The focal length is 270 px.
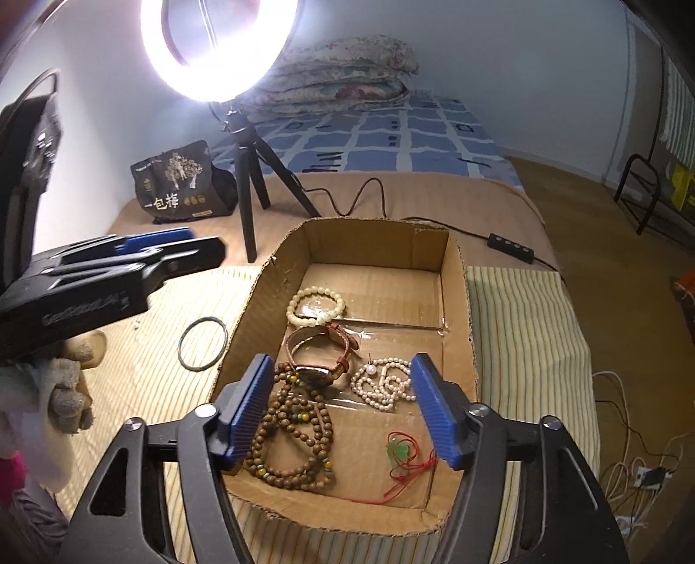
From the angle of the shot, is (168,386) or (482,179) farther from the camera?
(482,179)

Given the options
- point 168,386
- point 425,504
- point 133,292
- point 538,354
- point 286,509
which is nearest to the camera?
point 133,292

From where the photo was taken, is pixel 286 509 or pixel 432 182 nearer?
pixel 286 509

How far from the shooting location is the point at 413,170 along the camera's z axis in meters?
0.48

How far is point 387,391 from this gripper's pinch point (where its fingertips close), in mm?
98

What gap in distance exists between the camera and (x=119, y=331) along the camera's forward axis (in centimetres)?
29.0

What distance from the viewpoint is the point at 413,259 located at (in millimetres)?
280

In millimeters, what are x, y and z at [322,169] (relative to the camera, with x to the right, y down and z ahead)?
(-41, -250, 523)

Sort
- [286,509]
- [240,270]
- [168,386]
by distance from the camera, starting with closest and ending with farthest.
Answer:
1. [286,509]
2. [168,386]
3. [240,270]

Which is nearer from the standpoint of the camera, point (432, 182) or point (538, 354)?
point (538, 354)

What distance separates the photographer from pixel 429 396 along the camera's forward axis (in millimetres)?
90

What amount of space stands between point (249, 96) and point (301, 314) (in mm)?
1042

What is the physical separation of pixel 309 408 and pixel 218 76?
345mm

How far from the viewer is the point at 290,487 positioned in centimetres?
15.9

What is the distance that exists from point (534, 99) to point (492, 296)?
4.936 ft

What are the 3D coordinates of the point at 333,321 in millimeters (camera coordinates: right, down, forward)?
(-8, 32, 256)

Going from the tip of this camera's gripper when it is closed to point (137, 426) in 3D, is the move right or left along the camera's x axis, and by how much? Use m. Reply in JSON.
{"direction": "left", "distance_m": 0.066}

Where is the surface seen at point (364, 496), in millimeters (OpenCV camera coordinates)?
(17, 154, 153)

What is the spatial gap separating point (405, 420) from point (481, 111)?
5.102ft

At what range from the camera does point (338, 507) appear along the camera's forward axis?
13.9 cm

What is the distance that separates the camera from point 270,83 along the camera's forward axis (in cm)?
79.3

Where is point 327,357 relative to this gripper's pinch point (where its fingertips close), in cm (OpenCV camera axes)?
(-1.4, 2.6, 10.7)

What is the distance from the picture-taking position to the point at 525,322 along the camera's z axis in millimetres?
228

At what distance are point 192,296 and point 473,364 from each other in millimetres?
326

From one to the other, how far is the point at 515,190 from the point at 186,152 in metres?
0.58

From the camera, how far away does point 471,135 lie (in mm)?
629

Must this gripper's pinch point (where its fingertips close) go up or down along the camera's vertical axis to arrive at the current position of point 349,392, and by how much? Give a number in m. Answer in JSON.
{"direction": "down", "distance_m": 0.051}
